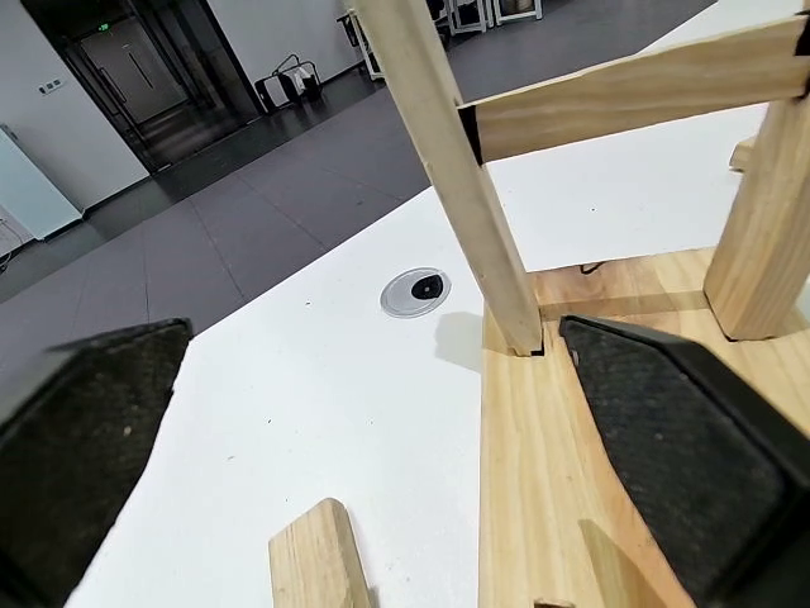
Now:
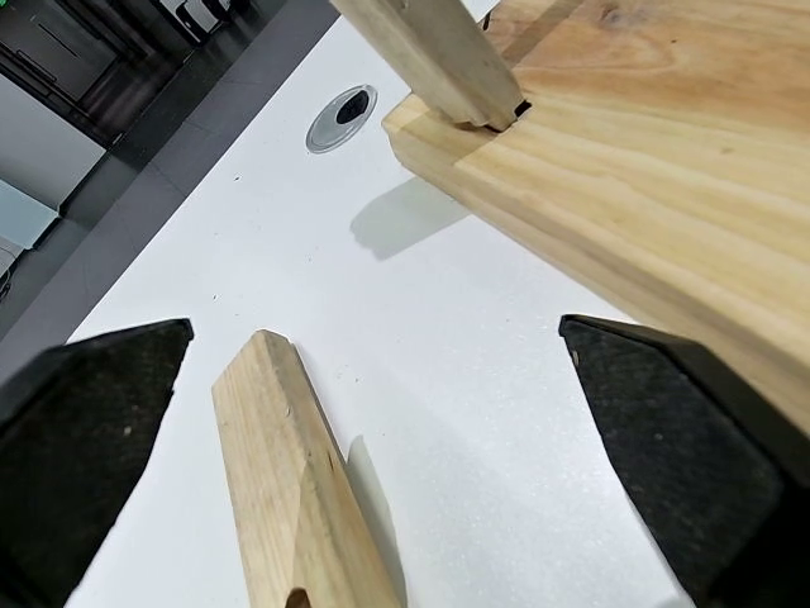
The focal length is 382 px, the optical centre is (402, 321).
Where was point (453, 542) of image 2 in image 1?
out of view
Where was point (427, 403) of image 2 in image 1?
out of view
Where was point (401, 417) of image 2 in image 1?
out of view
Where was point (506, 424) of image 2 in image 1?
out of view
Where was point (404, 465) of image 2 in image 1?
out of view
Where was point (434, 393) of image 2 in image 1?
out of view
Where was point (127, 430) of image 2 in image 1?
on the gripper
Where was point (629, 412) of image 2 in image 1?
on the gripper
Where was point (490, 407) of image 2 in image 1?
out of view
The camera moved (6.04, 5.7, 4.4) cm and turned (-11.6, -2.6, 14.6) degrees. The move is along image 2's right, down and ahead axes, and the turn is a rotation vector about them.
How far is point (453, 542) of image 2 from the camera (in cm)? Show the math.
Match in image 1: out of view, so can't triangulate
Depth by eye ≈ 11.2 cm
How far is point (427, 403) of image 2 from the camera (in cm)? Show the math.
Match in image 1: out of view, so can't triangulate
Depth by eye ≈ 14.1 cm
